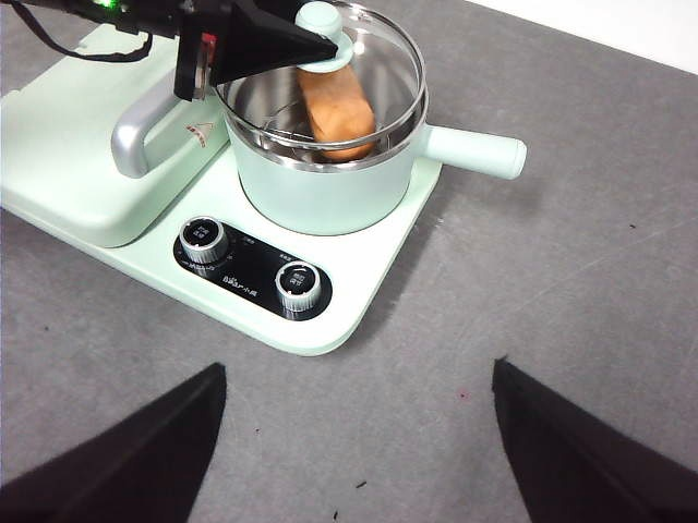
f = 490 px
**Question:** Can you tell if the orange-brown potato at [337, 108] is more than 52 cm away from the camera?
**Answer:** no

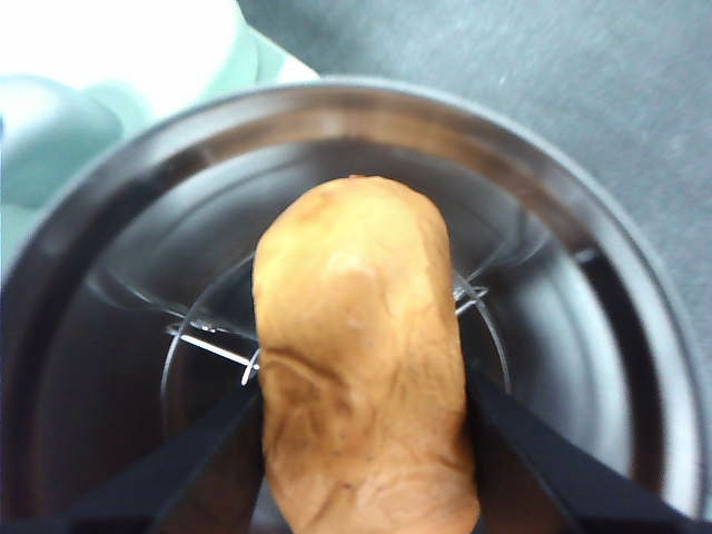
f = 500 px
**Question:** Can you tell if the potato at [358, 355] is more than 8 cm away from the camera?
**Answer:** yes

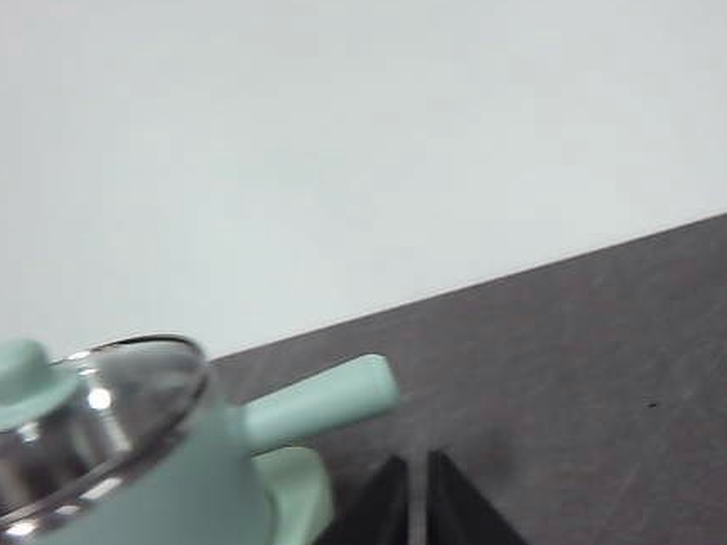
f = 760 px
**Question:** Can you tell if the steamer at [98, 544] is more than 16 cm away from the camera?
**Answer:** yes

